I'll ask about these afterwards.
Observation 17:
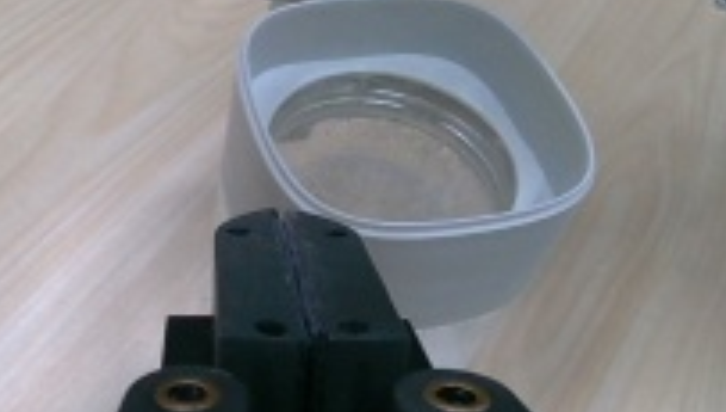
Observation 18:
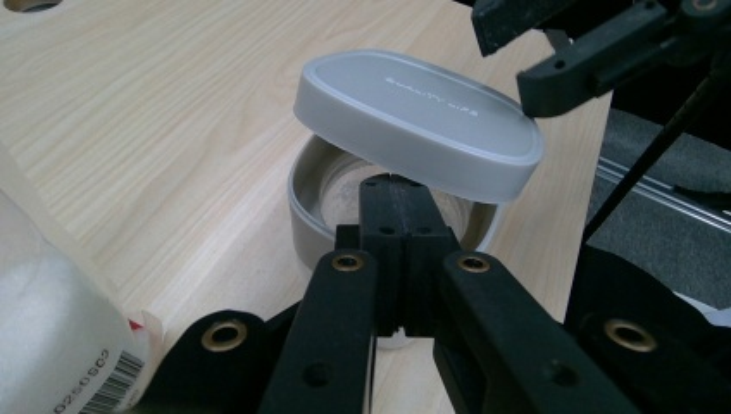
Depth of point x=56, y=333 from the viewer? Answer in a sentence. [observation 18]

I'd say 10.8 centimetres.

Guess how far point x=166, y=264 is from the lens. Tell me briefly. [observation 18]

Somewhere near 21.6 centimetres.

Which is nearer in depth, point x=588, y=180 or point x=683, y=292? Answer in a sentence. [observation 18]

Point x=588, y=180 sits closer.

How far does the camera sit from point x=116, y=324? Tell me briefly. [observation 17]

Approximately 24.0 centimetres.

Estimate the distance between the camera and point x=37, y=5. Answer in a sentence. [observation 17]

It's roughly 33.5 centimetres from the lens.

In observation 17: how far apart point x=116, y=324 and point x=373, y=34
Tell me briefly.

Approximately 12.0 centimetres.

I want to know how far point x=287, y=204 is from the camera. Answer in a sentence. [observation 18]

The depth is 24.7 centimetres.

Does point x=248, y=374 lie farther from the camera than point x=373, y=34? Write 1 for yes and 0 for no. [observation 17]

0

